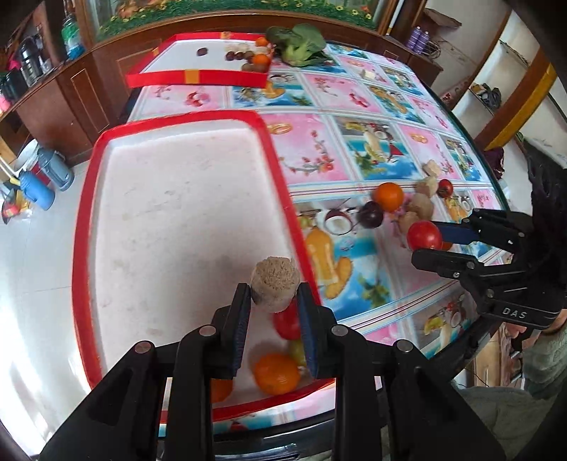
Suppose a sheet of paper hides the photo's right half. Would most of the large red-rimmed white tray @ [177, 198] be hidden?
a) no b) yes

a)

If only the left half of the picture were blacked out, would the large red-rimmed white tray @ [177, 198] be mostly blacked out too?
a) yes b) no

a)

